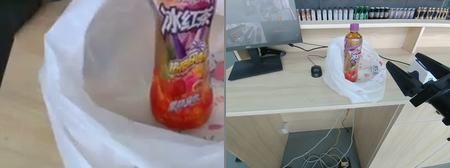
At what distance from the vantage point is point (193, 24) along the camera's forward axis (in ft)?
1.052

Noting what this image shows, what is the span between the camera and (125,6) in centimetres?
38.6

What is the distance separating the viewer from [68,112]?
0.928ft

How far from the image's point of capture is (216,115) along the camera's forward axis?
39.3 centimetres

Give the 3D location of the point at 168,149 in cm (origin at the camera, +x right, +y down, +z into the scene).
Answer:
(4.6, 5.1, 30.1)

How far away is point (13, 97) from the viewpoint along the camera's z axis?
46.6 centimetres

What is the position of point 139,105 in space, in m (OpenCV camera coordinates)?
(0.030, 0.023, 0.410)

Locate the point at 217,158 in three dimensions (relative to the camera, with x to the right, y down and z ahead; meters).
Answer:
(0.086, 0.059, 0.302)

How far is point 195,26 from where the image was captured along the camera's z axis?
322mm

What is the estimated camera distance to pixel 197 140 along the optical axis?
334 mm

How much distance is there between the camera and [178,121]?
0.370 m

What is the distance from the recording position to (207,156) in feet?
0.995
